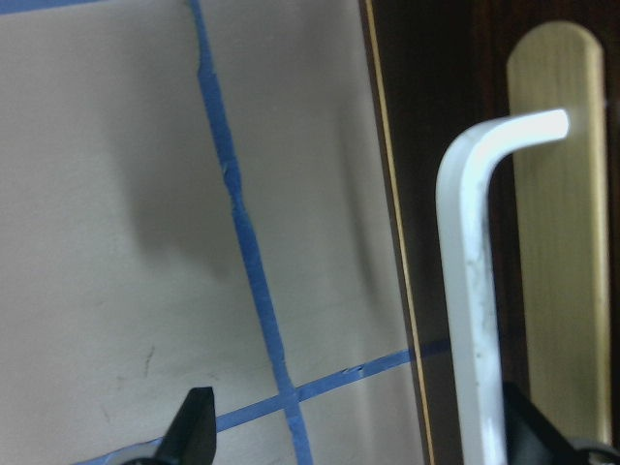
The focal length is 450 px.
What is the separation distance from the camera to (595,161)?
121 mm

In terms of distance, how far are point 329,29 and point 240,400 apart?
0.725ft

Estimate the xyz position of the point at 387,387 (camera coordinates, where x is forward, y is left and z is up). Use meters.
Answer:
(0.296, -0.049, -0.101)

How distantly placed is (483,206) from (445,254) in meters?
0.017

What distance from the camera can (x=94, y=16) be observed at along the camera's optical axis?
21.7cm

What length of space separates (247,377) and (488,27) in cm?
21.8

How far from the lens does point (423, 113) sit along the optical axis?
0.708 feet

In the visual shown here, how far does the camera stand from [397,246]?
278 millimetres

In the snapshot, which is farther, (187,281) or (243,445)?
(243,445)

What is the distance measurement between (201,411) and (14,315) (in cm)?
15.6

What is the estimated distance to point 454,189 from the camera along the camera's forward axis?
122 mm

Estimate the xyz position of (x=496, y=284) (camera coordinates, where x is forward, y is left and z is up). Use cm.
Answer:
(16.7, -6.8, -1.9)

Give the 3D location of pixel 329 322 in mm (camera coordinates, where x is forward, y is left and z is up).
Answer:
(277, -11, -54)

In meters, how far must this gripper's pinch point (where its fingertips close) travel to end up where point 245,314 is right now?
0.115

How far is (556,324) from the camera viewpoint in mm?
145

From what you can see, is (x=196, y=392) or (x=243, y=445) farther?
(x=243, y=445)

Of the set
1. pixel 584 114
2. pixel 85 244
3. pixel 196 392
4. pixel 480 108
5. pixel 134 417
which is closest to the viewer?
pixel 584 114

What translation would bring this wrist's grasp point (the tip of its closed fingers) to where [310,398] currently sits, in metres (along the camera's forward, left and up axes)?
(0.122, 0.014, -0.046)

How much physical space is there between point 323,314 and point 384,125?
0.388 feet

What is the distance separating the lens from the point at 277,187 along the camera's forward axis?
0.837 feet

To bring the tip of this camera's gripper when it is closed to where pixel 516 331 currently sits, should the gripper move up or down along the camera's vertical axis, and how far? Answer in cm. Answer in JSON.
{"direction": "up", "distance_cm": 2.2}

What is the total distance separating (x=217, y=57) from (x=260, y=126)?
0.134ft

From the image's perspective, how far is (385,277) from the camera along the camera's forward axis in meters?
0.283

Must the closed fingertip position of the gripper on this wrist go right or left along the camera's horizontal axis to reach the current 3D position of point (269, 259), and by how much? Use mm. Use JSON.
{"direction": "left", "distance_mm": 37}

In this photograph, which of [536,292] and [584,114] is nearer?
[584,114]

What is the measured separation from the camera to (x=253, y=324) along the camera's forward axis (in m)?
0.264

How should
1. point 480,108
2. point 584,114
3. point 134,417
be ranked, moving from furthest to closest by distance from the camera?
point 134,417 > point 480,108 > point 584,114
